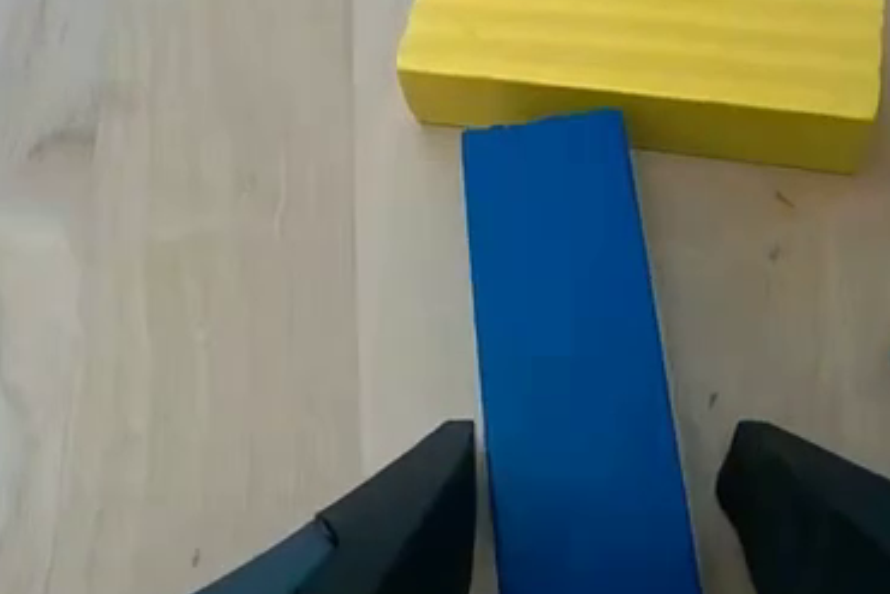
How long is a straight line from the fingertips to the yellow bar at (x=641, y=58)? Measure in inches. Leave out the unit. 2.2
